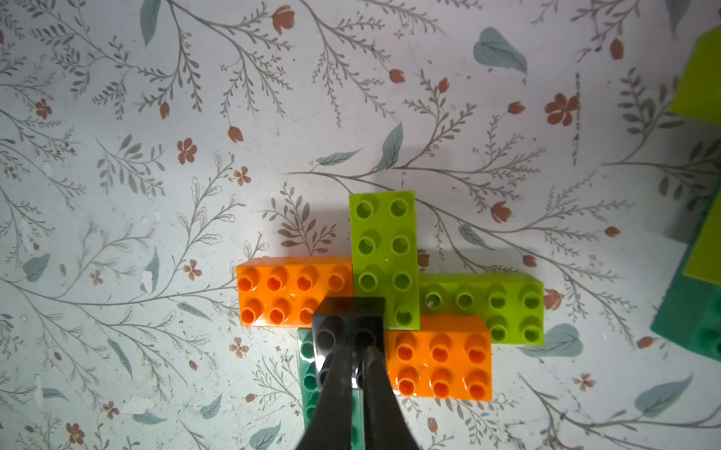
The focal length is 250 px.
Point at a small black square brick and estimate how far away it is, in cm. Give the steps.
Location: (349, 321)
Edges: (314, 342), (384, 342)
Size in pixels = 384 - 314 = 70 px
True size ≈ 3.0 cm
Depth = focal length * true size / size in pixels = 250 * 3.0 / 70 = 10.7 cm
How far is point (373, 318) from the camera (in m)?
0.11
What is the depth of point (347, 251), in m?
0.17
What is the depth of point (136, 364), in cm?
20.1
